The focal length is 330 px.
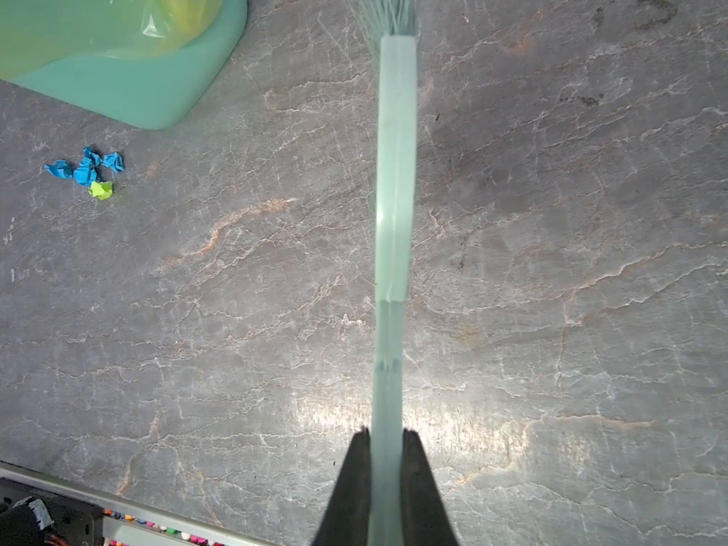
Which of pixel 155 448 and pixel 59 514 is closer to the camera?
pixel 155 448

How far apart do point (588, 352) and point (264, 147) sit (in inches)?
12.62

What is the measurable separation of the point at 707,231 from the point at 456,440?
219 mm

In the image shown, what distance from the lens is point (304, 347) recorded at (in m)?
0.31

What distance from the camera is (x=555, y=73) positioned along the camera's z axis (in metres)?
0.24

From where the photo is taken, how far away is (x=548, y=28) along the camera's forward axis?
237mm

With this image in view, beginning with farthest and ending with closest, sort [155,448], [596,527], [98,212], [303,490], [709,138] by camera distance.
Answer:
[98,212], [155,448], [303,490], [596,527], [709,138]

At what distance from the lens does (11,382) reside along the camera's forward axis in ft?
1.55

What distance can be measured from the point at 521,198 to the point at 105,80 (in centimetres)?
34.6

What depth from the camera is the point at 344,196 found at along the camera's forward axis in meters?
0.30

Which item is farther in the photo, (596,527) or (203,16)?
(203,16)

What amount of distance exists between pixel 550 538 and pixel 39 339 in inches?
23.34

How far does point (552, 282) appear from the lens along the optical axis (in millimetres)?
238

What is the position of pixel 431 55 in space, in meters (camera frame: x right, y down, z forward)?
(0.057, -0.169, 0.269)

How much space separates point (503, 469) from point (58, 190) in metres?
0.57

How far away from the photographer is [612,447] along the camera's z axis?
0.739 feet

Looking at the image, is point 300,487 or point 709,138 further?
point 300,487

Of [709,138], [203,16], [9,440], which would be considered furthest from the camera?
[9,440]

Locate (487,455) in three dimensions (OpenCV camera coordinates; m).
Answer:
(0.095, 0.130, 0.255)

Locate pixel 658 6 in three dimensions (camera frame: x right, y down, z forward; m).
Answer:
(0.203, -0.172, 0.213)

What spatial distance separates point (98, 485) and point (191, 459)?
14.6 cm

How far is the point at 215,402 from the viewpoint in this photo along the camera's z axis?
0.35 metres

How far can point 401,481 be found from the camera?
0.08 m
